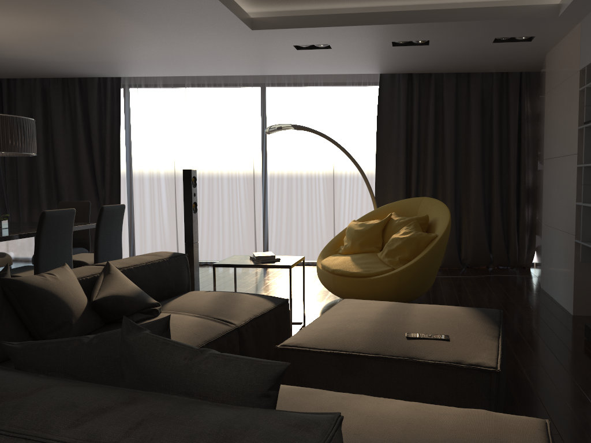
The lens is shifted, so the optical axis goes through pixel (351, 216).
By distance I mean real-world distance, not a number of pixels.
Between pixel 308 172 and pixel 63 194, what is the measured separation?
3.31 metres

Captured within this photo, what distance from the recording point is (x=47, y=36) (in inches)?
182

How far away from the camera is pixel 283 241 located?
7019 mm

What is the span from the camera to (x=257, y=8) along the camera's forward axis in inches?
176

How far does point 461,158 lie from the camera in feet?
21.7

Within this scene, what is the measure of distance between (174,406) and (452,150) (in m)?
5.74

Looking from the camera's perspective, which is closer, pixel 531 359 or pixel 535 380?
pixel 535 380

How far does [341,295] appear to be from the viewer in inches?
184

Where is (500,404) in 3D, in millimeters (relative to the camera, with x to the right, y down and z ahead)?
(645, 818, 2204)

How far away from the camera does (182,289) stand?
3566 millimetres

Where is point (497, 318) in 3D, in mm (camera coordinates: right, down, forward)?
(839, 585, 2922)

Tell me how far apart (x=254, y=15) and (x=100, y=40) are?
1508mm

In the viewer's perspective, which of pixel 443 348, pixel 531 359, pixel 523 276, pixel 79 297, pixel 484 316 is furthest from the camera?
pixel 523 276

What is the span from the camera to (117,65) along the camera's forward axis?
5823mm

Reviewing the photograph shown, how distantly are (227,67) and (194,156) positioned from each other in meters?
1.55

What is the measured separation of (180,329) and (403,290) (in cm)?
217

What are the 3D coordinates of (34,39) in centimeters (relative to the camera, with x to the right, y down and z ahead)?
(-296, -165, 474)

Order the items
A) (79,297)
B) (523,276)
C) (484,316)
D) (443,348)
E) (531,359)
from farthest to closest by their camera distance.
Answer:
(523,276) > (531,359) > (484,316) > (79,297) > (443,348)

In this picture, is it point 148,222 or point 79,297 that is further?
point 148,222

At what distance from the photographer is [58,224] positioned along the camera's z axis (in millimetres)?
3884

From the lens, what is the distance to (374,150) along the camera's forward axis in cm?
691

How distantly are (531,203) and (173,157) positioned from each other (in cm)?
484

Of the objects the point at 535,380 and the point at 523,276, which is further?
the point at 523,276
